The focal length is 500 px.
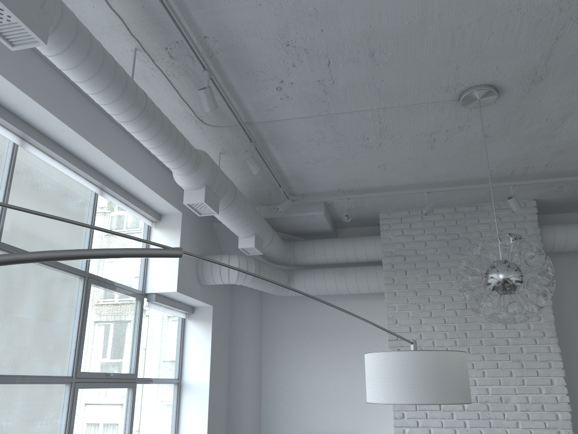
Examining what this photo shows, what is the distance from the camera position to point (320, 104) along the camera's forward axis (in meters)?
3.55

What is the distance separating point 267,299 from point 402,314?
178 centimetres

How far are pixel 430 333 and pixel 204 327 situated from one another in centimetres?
240

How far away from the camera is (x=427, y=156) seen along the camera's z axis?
4.37 m

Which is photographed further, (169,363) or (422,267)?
(169,363)

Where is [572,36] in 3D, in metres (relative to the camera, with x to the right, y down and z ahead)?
(1.62, -1.03, 2.87)

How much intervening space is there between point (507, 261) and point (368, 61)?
1.44 metres

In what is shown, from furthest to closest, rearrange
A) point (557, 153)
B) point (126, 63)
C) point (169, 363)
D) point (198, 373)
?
1. point (169, 363)
2. point (198, 373)
3. point (557, 153)
4. point (126, 63)

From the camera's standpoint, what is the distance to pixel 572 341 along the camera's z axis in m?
5.42

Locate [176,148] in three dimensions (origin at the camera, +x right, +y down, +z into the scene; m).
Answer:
(-0.72, -0.44, 3.22)

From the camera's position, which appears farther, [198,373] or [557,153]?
[198,373]

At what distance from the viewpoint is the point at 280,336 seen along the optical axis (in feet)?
20.1

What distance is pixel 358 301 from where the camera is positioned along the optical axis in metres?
6.06

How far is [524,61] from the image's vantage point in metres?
3.09

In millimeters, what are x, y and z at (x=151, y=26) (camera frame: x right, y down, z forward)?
(-762, -1056, 2774)

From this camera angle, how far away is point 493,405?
16.0 feet

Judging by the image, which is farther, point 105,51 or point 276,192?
point 276,192

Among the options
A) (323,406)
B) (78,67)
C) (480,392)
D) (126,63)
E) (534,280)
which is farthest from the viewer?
(323,406)

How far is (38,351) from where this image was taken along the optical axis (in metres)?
19.7

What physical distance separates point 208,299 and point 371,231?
87.3 inches

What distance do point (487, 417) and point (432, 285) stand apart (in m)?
1.38

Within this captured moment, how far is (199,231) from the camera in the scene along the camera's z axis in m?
5.29

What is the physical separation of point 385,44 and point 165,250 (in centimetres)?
209
